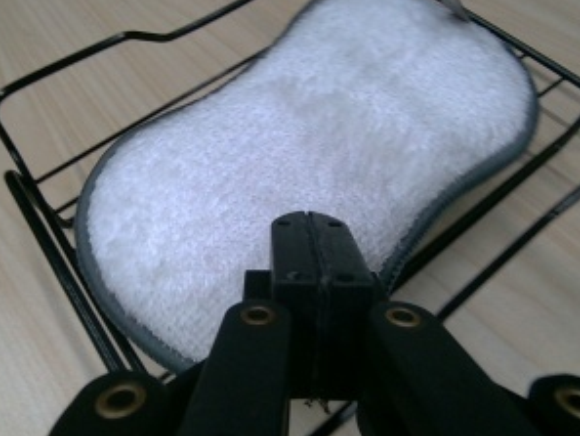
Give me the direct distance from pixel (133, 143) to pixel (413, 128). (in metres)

0.095 m.

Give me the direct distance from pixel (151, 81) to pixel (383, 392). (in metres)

0.202 m.

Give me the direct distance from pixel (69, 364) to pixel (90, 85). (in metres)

0.144 m.

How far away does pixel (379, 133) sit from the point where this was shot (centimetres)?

14.3 cm.

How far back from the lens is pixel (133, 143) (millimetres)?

138 mm.

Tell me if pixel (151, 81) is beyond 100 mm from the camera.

Yes.

